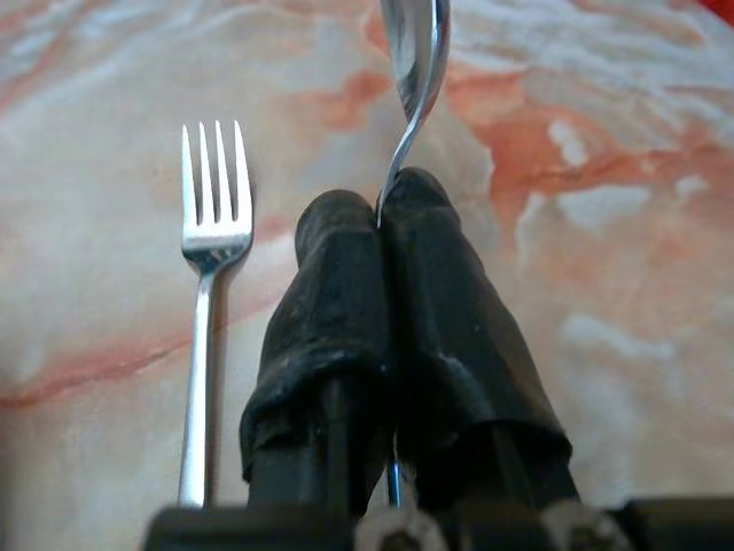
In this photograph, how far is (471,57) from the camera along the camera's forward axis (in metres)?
0.203

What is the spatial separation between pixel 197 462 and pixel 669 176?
0.168 metres

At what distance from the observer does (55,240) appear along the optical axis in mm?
133

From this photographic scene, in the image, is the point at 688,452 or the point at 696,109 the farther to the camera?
the point at 696,109

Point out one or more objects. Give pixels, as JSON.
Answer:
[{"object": "spoon", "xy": [414, 59]}]

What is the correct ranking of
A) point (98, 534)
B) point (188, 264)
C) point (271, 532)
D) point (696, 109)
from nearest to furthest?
point (271, 532), point (98, 534), point (188, 264), point (696, 109)

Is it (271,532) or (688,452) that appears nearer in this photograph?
(271,532)

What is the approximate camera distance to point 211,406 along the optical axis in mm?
105

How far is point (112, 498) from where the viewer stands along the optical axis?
95 mm

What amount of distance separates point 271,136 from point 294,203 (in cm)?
3.6

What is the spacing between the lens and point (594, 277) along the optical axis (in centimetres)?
13.3

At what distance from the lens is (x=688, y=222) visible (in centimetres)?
14.4

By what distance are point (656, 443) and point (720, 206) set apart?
0.286 feet

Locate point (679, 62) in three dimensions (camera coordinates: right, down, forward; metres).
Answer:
(0.136, -0.090, 0.201)

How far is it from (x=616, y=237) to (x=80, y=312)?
0.503ft

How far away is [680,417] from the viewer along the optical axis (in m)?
0.109

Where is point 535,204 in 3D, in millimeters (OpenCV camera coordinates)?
(55, -21, 151)

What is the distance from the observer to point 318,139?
0.165 m
